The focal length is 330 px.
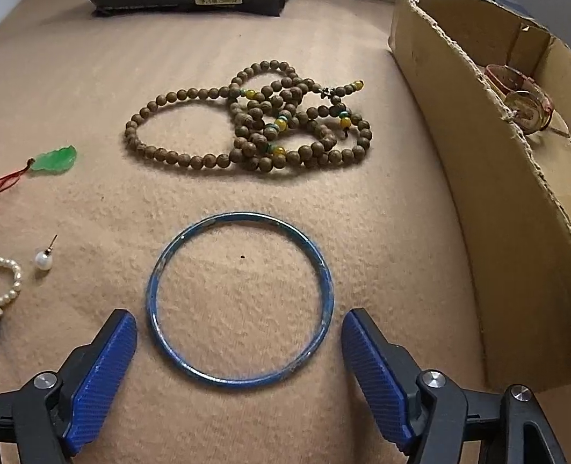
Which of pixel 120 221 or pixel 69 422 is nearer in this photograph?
pixel 69 422

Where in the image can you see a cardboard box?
(532, 200)

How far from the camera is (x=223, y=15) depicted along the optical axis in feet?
0.84

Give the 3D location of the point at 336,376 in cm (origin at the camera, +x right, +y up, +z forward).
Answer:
(1.9, -5.1, 10.9)

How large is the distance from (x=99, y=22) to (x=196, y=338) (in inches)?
13.81

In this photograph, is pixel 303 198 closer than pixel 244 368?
No

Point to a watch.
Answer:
(519, 95)

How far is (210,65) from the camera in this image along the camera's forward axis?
0.21m

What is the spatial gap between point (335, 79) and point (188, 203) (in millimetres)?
130

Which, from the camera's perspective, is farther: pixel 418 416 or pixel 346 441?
pixel 346 441

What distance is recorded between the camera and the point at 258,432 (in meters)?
0.10

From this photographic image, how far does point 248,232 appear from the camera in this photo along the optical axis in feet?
0.45

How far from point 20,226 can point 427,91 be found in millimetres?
235

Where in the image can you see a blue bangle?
[239,298]

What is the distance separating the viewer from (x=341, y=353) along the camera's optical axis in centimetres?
11.3

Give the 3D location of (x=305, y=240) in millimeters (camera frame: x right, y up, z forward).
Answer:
(8, -4, 134)

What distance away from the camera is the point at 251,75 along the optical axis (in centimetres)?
19.5

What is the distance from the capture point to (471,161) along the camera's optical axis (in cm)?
12.4

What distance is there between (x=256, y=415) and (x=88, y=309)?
0.08m

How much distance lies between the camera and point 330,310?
12.0 cm
